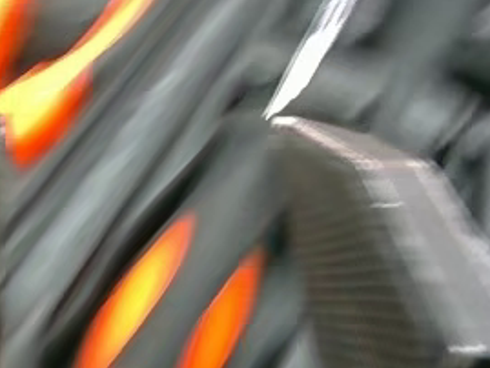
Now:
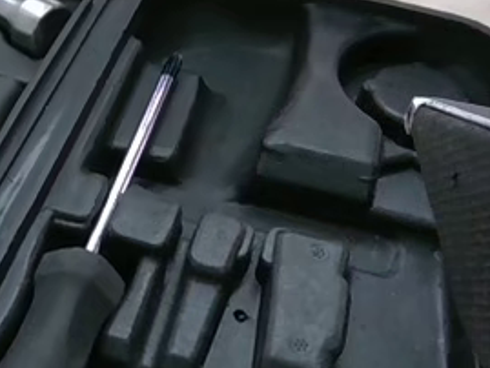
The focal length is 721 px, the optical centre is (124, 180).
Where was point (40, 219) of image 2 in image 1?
[226, 74]
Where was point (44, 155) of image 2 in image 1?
[234, 11]
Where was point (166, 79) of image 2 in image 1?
out of view
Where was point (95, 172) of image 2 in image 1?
[282, 40]
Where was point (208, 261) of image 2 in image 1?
[406, 138]
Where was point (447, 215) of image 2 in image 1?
on the gripper
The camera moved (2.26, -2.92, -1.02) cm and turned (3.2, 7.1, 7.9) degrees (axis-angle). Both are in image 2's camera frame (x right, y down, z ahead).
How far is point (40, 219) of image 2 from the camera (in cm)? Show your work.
Match in image 1: (226, 74)
Lens distortion: small
With the camera's turn undone = (226, 74) rotated by (-3.2, -7.1, -7.9) degrees = (123, 109)
Disparity in y = 109 − 219 = -110 px
Pixels from centre = 109 − 180 = -71 px
Depth = (focal length × move down − pixels from centre × move ahead) ÷ disparity = (721 × (-2.92) − (-71) × (-1.02)) ÷ (-110) = (-2105.32 − 72.42) ÷ (-110) = -2177.74 ÷ (-110) = 19.8 cm
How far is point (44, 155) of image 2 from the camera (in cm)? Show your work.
Match in image 1: (234, 11)
Lens distortion: small
With the camera's turn undone = (234, 11) rotated by (-3.2, -7.1, -7.9) degrees = (122, 47)
Disparity in y = 47 − 155 = -108 px
Pixels from centre = 47 − 180 = -133 px
Depth = (focal length × move down − pixels from centre × move ahead) ÷ disparity = (721 × (-2.92) − (-133) × (-1.02)) ÷ (-108) = (-2105.32 − 135.66) ÷ (-108) = -2240.98 ÷ (-108) = 20.7 cm
